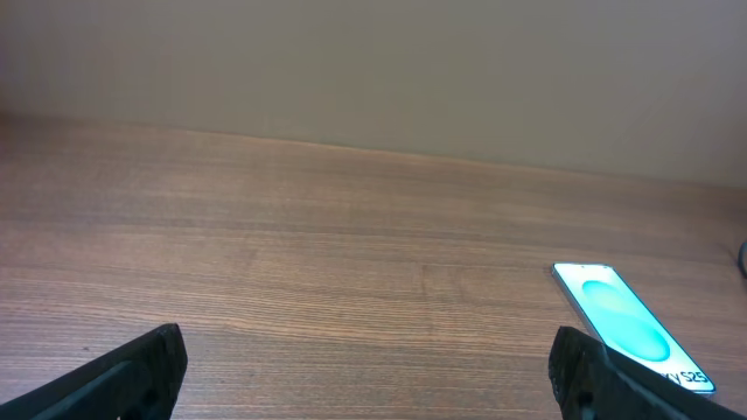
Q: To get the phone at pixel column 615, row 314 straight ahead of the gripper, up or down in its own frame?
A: down
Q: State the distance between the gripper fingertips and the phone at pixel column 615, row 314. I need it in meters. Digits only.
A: 0.333
